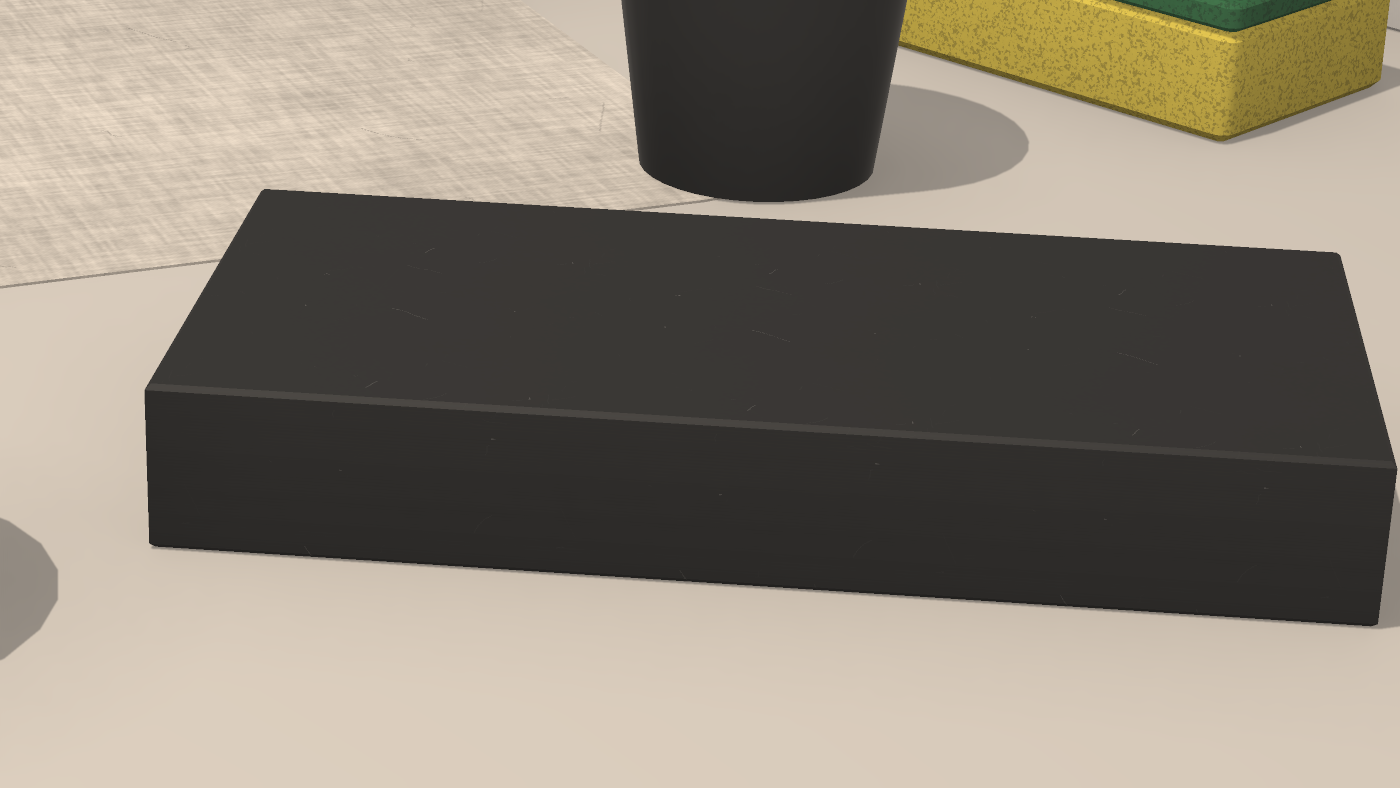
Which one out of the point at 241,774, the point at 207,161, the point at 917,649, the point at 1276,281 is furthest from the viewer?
the point at 207,161

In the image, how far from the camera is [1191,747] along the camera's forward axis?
1.523 ft

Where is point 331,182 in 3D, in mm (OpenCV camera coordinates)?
(-71, -41, 659)

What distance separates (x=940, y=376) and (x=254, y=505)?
0.342 feet

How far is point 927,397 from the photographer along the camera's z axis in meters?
0.505

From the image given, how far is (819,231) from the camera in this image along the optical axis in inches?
22.38

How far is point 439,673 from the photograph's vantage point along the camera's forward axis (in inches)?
18.76

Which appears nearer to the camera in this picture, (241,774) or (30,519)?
(241,774)

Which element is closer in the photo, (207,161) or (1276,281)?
(1276,281)

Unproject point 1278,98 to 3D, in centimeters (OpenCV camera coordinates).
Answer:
(12.0, -6.1, 70.9)

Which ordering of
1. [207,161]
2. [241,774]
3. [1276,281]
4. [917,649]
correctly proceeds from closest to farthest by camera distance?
[241,774]
[917,649]
[1276,281]
[207,161]

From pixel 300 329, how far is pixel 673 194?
0.499ft

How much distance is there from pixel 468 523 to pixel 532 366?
0.085ft

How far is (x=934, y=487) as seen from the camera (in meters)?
0.496

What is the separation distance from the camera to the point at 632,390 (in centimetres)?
50.4

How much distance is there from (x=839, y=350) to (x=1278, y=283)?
80 mm

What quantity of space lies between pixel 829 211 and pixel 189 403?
188 mm

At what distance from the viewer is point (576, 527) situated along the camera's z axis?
0.503 meters

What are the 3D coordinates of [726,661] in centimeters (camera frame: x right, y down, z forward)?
(0.4, 3.8, 48.3)

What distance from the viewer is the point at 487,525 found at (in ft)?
1.653

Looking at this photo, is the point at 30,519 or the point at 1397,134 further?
the point at 1397,134

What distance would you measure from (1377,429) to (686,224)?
12.8 centimetres

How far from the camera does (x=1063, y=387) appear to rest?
510 millimetres
